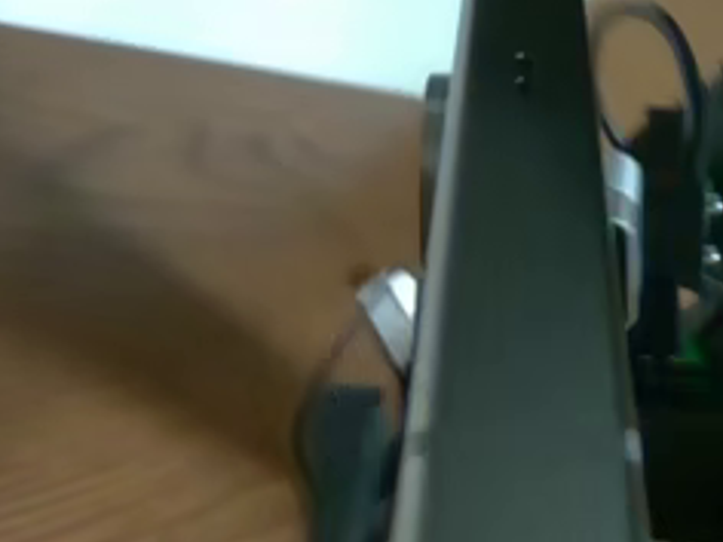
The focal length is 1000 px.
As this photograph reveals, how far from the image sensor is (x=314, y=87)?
0.94m

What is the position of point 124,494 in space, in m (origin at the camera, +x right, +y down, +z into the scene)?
(-0.107, 0.103, 0.495)

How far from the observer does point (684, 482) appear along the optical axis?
0.831 feet

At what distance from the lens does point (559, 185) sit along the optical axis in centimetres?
10.0

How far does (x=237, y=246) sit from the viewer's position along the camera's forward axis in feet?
2.26

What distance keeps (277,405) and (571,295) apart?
1.791ft

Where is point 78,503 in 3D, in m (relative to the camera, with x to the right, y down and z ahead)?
(-0.121, 0.102, 0.471)

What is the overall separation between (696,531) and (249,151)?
564 millimetres

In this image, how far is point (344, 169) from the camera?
89.8 centimetres

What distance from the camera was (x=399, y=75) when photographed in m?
1.06

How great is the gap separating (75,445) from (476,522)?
0.44m

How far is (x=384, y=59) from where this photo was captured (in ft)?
3.23

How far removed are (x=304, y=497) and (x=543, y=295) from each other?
525 millimetres

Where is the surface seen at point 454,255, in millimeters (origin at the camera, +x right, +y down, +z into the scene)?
(9, -2, 95)

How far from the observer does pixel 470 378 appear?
8.6 cm

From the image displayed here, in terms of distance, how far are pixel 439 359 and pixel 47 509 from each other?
0.41 metres

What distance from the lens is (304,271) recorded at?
0.74 meters
